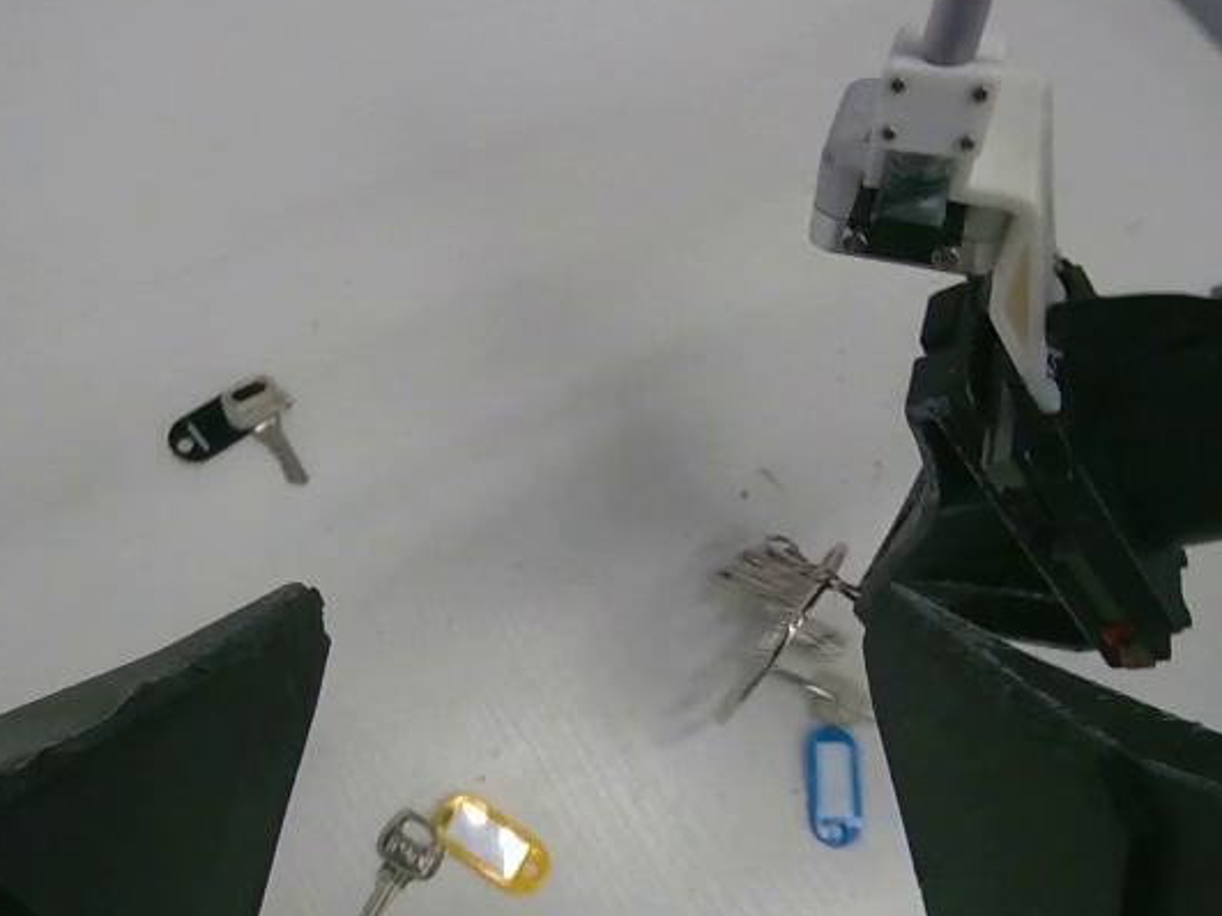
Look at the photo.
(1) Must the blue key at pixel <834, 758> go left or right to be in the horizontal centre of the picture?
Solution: Left
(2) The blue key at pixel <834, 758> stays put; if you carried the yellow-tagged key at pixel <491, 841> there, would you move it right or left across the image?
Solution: Right
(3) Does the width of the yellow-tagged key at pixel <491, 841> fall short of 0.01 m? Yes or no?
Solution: No
